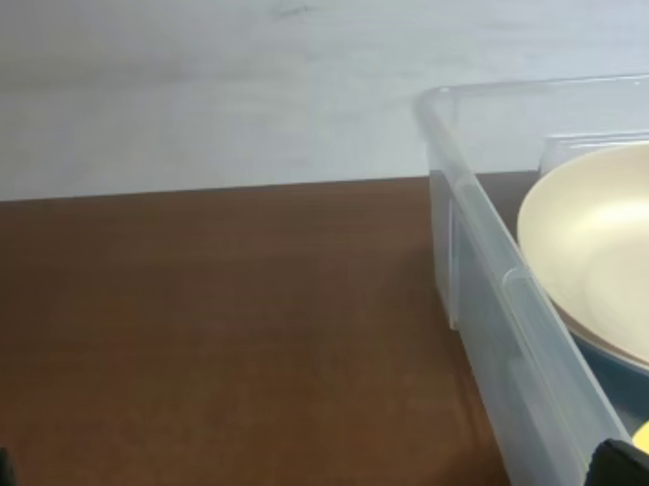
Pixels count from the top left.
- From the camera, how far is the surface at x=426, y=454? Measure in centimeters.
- About 30.9cm from the camera.
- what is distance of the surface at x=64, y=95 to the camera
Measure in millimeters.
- It's about 587mm away.
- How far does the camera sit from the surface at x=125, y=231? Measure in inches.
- About 22.1in.
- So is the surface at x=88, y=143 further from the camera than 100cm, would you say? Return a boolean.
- False
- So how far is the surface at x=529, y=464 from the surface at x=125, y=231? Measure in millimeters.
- Around 421mm.
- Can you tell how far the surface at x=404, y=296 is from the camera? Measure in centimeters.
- Roughly 43.6cm from the viewpoint.
